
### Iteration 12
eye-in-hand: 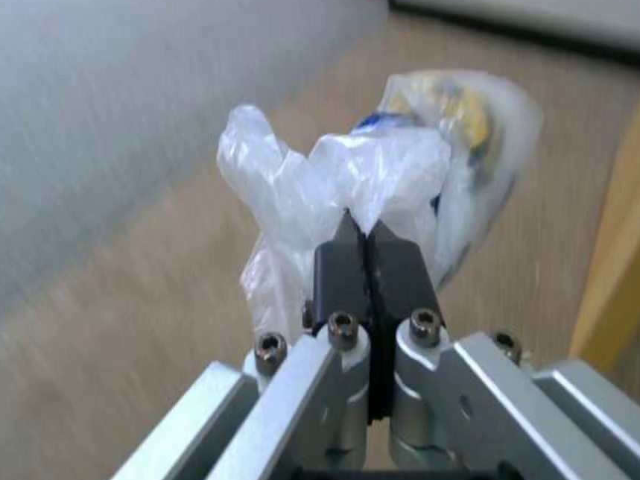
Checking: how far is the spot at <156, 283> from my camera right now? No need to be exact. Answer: 51 centimetres.
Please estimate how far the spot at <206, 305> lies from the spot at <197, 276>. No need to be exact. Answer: 5 centimetres.
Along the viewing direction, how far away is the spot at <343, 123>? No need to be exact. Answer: 73 centimetres.

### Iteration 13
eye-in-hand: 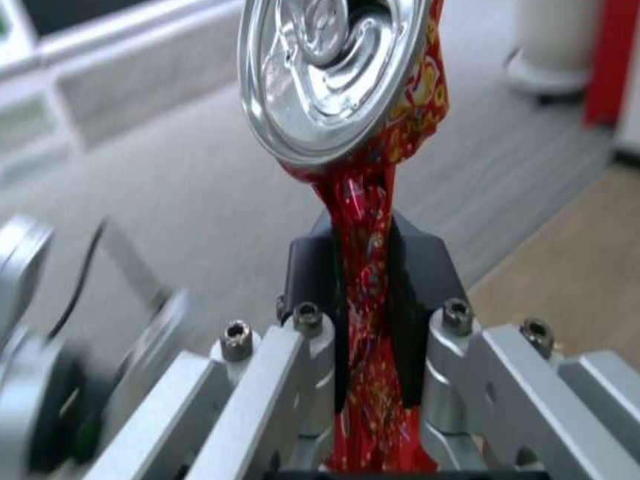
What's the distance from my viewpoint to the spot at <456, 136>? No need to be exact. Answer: 131 centimetres.
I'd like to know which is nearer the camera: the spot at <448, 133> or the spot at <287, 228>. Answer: The spot at <287, 228>.

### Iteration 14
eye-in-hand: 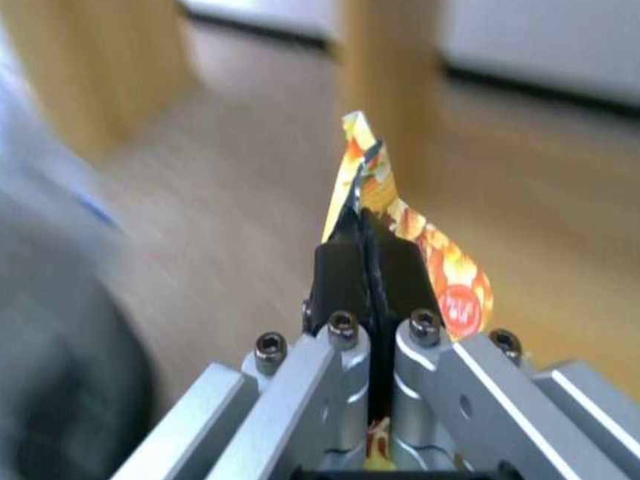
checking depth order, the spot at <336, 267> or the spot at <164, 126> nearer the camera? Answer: The spot at <336, 267>.
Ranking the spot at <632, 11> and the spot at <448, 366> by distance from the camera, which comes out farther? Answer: The spot at <632, 11>.
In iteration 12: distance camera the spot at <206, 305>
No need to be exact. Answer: 48 centimetres.
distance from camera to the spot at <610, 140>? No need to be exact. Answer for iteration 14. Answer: 74 centimetres.
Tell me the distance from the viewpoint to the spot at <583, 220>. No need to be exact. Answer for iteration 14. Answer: 49 centimetres.
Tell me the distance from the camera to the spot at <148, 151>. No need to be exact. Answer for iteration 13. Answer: 189 centimetres.
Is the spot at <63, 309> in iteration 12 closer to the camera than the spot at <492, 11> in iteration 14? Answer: Yes.
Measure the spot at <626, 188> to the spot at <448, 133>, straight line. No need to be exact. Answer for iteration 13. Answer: 57 centimetres.
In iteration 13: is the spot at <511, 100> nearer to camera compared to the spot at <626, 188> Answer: No.
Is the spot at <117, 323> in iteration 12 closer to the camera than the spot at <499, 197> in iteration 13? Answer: Yes.
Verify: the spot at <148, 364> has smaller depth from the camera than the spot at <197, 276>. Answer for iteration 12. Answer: Yes.
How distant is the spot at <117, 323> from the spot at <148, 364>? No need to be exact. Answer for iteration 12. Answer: 8 centimetres.
